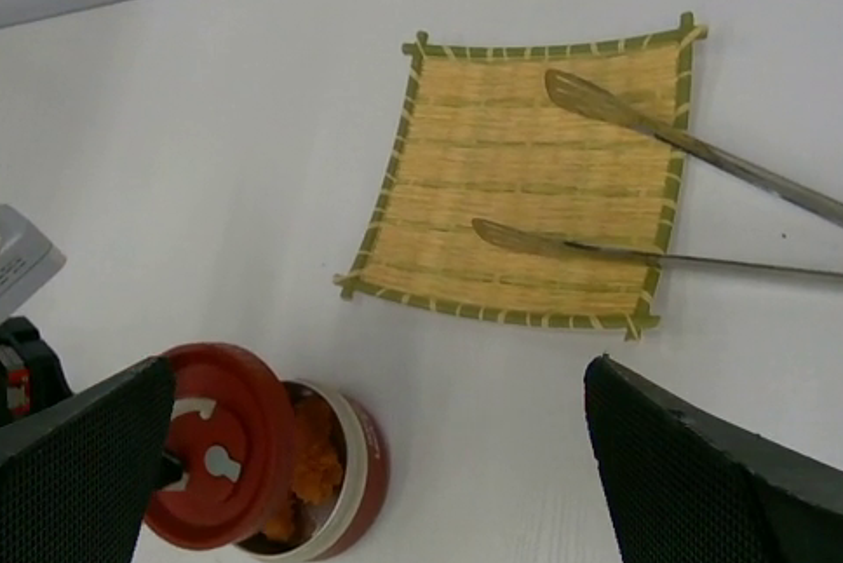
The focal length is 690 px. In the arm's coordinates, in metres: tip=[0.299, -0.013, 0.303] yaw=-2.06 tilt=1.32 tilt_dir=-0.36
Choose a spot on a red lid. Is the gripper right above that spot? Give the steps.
Red lid: pixel (236, 447)
Where the gripper would land: (595, 497)
Offset right in the picture ≈ -0.169 m
Offset up in the picture ≈ 0.022 m
Picture right, in the arm's axes = (cos(yaw), sin(yaw)) = (cos(-2.06), sin(-2.06)) = (-0.470, -0.883)
Picture up, in the arm's axes = (-sin(yaw), cos(yaw)) = (0.883, -0.470)
Move = offset right × picture right + offset up × picture up = -0.169 × (-0.470, -0.883) + 0.022 × (0.883, -0.470) = (0.099, 0.139) m
Target = tip + move = (0.299, -0.013) + (0.099, 0.139) = (0.398, 0.126) m
Length of the move = √(0.099² + 0.139²) = 0.171 m
Lined up (within 0.02 m)? 0.171 ≥ 0.02, so no
